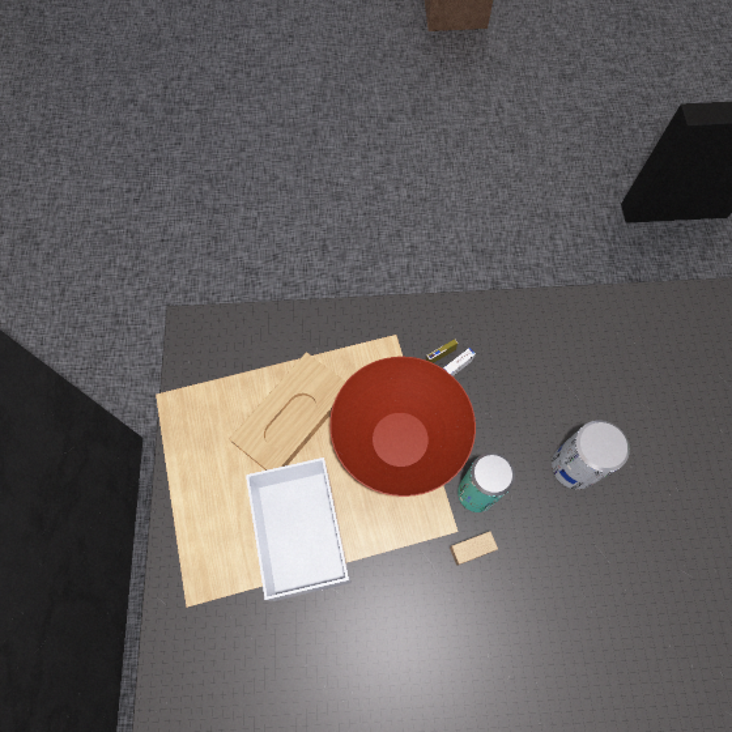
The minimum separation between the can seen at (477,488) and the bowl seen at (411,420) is 0.8 centimetres.
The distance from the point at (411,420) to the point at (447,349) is 12.0 centimetres.
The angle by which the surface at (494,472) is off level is 0 deg.
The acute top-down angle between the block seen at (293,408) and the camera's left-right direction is 52 deg.
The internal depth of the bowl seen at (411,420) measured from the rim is 7.9 centimetres.
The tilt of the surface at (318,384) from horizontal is 0 deg.
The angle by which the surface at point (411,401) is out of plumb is 39 deg.
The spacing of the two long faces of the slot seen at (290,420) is 4.3 centimetres.
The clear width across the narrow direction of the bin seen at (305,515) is 9.7 centimetres.
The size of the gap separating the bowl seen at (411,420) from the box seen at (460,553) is 8.7 centimetres.
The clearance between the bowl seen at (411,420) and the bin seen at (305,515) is 1.8 centimetres.
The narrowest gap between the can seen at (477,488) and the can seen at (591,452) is 8.7 centimetres.
